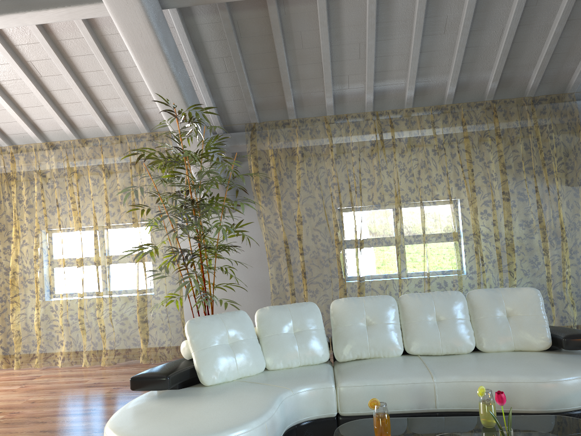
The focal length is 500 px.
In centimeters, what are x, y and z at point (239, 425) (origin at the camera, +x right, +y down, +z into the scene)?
(-24, 99, 240)

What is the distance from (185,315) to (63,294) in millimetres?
8504

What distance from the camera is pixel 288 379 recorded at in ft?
10.2

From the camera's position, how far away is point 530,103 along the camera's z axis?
10.4m

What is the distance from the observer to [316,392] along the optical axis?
3.00 meters

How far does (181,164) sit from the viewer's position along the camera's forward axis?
4.30 m

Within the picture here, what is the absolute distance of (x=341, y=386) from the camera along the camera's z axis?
3.01m

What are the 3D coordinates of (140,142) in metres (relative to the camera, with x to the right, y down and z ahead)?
(-3.88, -1.96, 13.01)

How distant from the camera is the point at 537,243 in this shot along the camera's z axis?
10.0m

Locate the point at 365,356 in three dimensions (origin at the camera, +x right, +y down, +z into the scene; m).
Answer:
(0.50, 0.93, 3.40)

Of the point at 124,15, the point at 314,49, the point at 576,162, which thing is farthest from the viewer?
the point at 576,162

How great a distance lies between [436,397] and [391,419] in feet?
1.80

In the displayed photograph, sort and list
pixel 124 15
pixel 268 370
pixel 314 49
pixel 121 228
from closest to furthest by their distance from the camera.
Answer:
1. pixel 268 370
2. pixel 124 15
3. pixel 314 49
4. pixel 121 228

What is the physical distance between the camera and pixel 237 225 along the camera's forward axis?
174 inches

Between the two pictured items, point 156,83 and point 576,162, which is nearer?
point 156,83

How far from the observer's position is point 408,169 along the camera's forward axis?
36.5 ft

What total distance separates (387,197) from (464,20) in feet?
22.5

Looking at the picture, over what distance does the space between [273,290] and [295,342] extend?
8245mm

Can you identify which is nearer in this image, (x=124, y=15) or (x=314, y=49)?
(x=124, y=15)

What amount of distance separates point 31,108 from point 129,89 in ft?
3.81

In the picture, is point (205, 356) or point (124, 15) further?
point (124, 15)

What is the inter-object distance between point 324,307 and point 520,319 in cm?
760

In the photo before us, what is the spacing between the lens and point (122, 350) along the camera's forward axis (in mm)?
12903
